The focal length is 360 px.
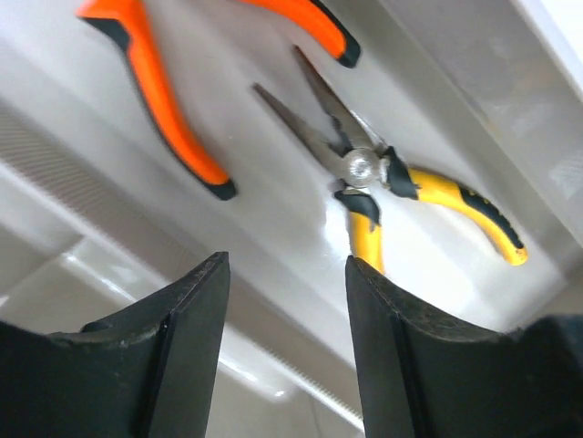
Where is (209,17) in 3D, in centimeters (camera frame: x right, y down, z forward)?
(-3.5, -8.5, 14.8)

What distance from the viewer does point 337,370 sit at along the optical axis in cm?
19.9

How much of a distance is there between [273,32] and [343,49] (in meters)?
0.031

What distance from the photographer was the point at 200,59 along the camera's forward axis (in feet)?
0.500

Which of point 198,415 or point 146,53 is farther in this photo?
point 146,53

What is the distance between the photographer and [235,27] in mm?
150

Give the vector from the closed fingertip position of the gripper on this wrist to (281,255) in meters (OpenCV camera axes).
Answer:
(-0.003, 0.001, 0.034)

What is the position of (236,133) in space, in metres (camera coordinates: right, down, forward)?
(-0.025, -0.040, 0.163)

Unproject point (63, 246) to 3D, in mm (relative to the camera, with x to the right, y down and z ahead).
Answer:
(-193, 22, 299)

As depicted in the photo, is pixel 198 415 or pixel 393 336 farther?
pixel 198 415

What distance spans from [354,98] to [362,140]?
2.0 centimetres

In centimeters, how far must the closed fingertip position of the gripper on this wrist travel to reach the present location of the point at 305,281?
4.4

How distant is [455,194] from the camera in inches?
6.74

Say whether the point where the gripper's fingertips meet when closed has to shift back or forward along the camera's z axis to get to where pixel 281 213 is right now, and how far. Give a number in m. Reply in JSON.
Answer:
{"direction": "forward", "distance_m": 0.027}

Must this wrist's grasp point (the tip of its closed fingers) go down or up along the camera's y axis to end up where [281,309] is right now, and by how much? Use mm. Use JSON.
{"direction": "down", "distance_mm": 32}

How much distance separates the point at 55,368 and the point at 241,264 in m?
0.139

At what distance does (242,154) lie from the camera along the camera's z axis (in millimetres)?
166

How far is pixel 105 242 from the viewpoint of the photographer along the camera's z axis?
0.450 ft

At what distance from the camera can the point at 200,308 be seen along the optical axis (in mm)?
103

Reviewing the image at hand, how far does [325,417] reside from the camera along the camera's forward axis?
0.309 m

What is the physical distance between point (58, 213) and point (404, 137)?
151 millimetres

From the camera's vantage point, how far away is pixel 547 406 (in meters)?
0.039

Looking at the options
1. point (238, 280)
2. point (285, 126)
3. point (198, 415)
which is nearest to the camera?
point (198, 415)

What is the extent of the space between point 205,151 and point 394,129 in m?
0.089

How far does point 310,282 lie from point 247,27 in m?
0.125

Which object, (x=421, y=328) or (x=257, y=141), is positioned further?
(x=257, y=141)

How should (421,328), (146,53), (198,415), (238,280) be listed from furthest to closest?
1. (238,280)
2. (146,53)
3. (198,415)
4. (421,328)
